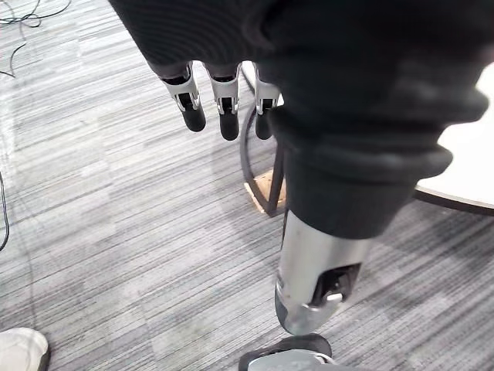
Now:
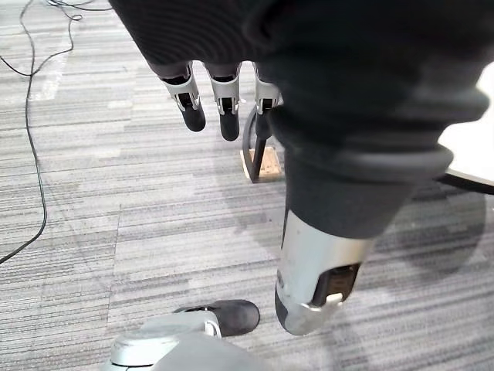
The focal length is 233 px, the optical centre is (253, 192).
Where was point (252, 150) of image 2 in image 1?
[258, 180]
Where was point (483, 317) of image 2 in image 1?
out of view
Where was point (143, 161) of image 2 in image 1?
[145, 229]
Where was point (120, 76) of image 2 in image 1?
[82, 133]
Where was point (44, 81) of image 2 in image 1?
out of view
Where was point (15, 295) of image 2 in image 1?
out of view
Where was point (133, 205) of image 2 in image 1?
[153, 287]
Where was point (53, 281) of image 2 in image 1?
out of view
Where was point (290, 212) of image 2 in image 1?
on the gripper
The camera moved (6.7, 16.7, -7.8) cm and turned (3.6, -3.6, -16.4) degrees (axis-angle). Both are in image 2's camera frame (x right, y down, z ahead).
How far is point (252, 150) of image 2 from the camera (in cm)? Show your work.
Same point in image 1: (258, 180)
Lens distortion: small
With the camera's turn undone = (258, 180) rotated by (-3.6, 3.6, 16.4) degrees = (274, 198)
Disparity in y = 198 - 150 = 48 px
Pixels from centre = 198 - 192 = 6 px
Depth = (focal length × move down - pixels from centre × move ahead) / disparity = (233 × 16.7 - 6 × (-7.8)) / 48 = (3891.1 - (-46.8)) / 48 = 3937.9 / 48 = 82.0 cm
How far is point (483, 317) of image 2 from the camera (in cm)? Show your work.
Same point in image 1: out of view, so can't triangulate
Estimated depth ≈ 61.3 cm
